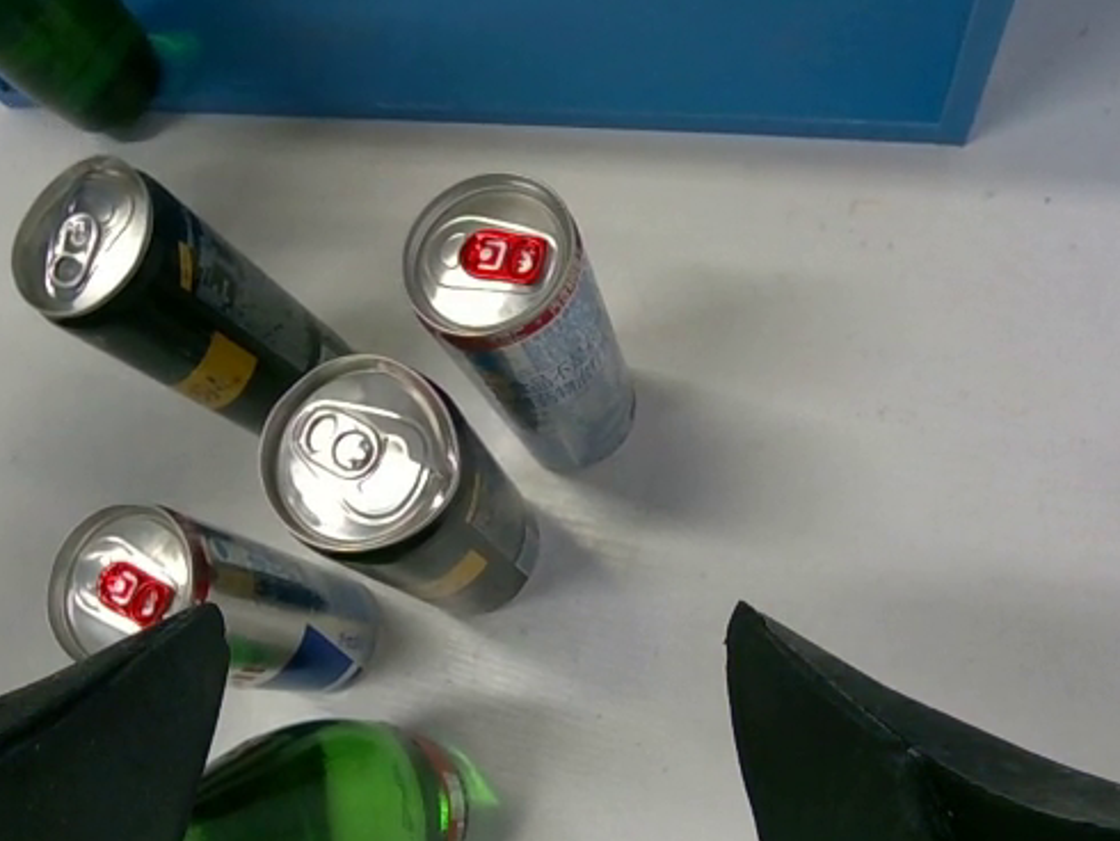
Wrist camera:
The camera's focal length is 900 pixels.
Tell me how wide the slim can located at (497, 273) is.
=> 4.9 cm.
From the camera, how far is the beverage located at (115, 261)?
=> 27.4 cm.
